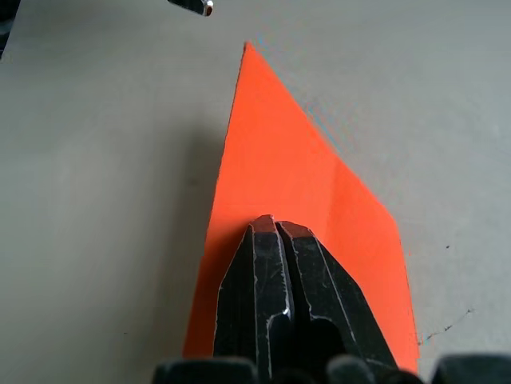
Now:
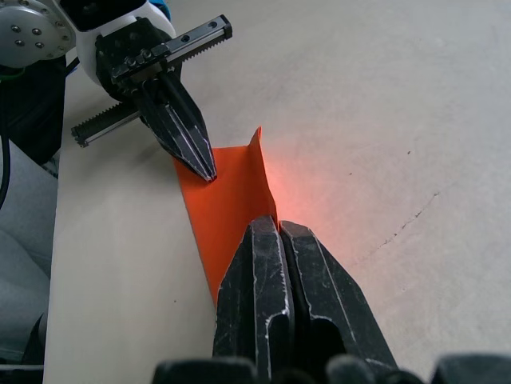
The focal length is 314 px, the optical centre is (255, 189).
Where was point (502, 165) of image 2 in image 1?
out of view
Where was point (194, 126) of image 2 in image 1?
moved
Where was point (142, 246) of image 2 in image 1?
[107, 238]
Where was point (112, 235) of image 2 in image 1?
[67, 204]
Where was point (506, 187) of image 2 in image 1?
out of view
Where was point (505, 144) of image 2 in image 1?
out of view
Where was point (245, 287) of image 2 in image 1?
on the gripper
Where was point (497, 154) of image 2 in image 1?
out of view
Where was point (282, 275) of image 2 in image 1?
on the gripper
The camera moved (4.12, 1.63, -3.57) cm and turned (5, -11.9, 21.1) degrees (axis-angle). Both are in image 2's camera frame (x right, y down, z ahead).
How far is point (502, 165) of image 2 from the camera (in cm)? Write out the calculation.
Match in image 1: out of view, so can't triangulate
Depth by eye ≈ 12.0 cm
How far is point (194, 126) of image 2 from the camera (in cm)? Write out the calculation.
Match in image 1: it moved, so can't triangulate
Depth by eye ≈ 18.1 cm
